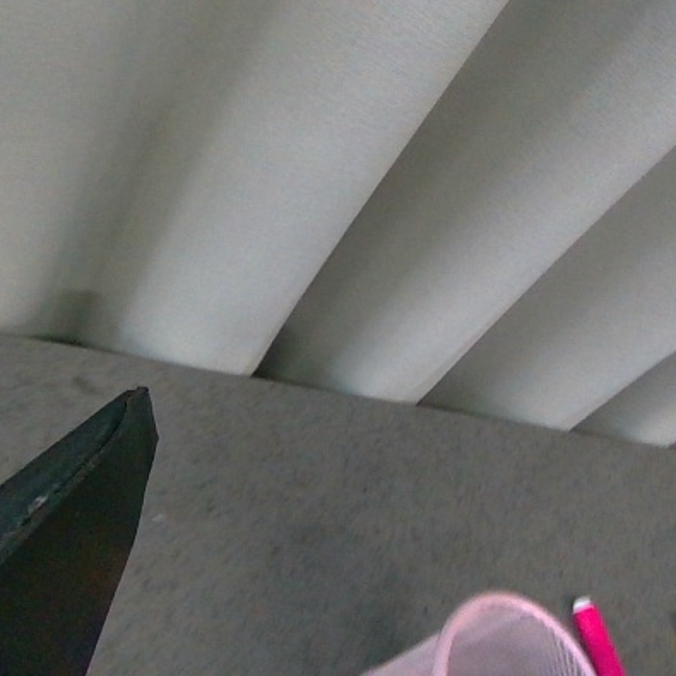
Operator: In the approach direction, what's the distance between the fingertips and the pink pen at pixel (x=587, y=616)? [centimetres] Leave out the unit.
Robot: 19.2
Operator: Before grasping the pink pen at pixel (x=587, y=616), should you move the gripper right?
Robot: Yes.
